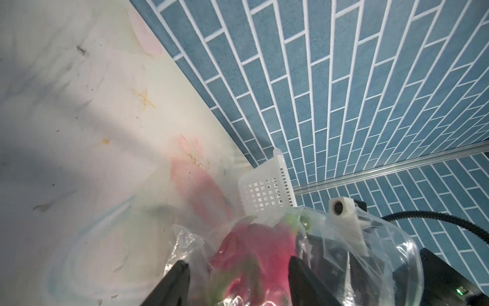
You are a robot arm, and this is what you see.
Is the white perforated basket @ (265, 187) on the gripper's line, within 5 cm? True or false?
false
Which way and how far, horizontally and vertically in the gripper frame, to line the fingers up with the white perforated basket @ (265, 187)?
Right by 2.1 in, down by 4.3 in.
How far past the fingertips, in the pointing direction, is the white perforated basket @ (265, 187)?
Roughly 8.9 in.
